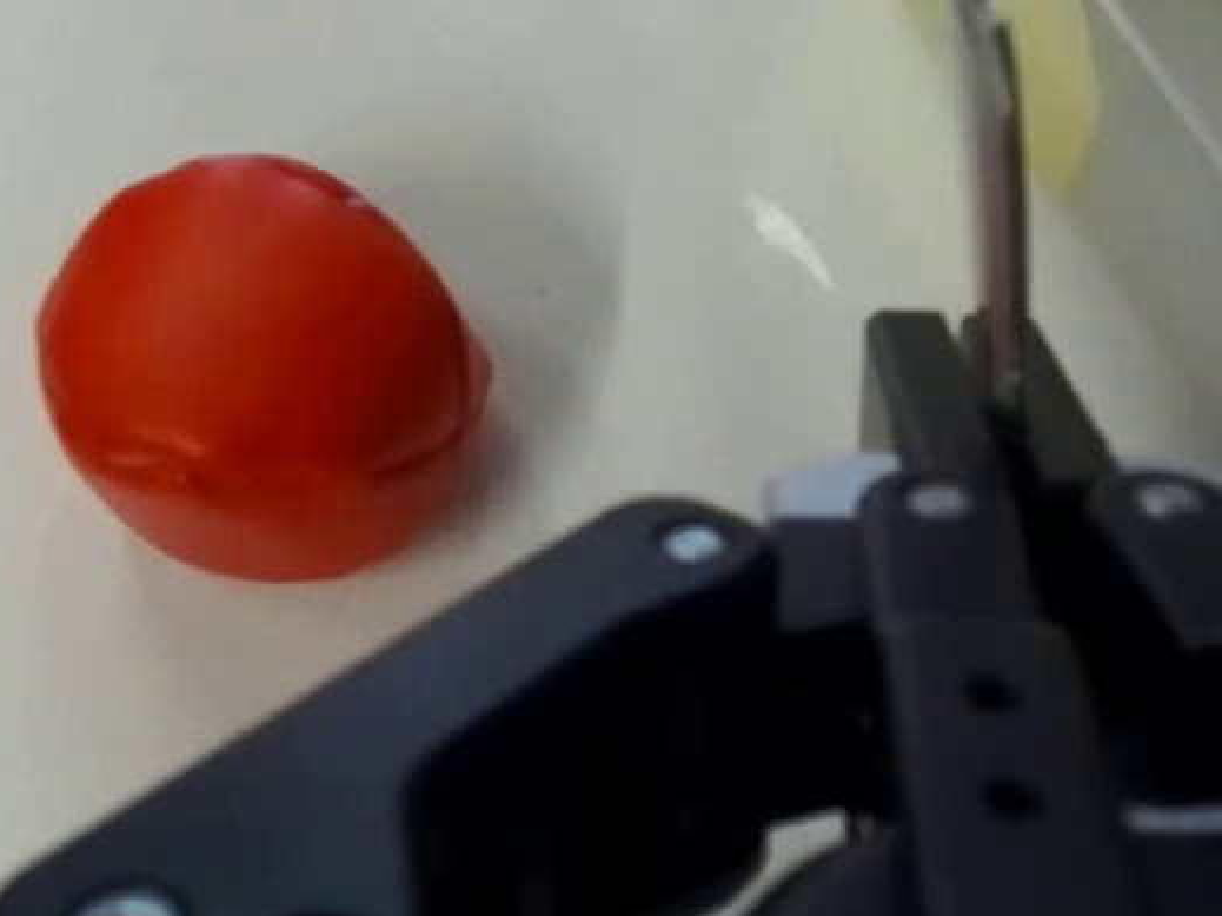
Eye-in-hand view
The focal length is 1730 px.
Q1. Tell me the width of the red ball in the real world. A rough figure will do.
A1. roughly 2 in

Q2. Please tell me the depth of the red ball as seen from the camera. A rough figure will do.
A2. roughly 8 in

